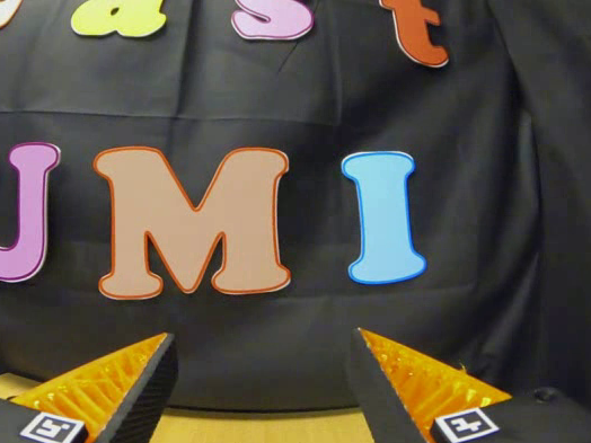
Query: Looking at this photo, what's the depth of point (556, 165), in centimeters?
Result: 75.9 centimetres
Query: Is it point (237, 428) or point (428, 364) that's closer to the camera?
Result: Point (428, 364)
Query: Looking at this photo, what's the depth of point (123, 215), in centimeters?
Result: 58.7 centimetres
Query: Depth estimate for point (217, 52), please. Answer in centimeters.
Result: 66.5 centimetres
Query: Work out how far point (485, 24) is from the camera's viewpoint. Answer in centimeters.
Result: 85.8 centimetres
